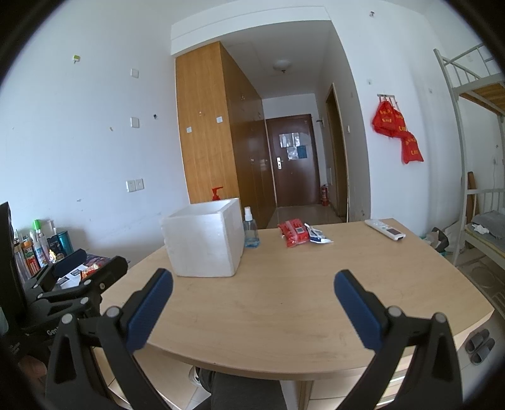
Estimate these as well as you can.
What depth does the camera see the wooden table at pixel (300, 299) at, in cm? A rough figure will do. 33 cm.
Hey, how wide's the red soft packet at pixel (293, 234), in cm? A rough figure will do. 7 cm.
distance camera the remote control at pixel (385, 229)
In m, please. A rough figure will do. 0.51 m.
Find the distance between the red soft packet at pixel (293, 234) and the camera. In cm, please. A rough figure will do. 57 cm.
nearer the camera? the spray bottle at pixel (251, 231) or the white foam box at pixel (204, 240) The white foam box.
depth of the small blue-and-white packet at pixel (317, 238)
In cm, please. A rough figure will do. 54 cm.
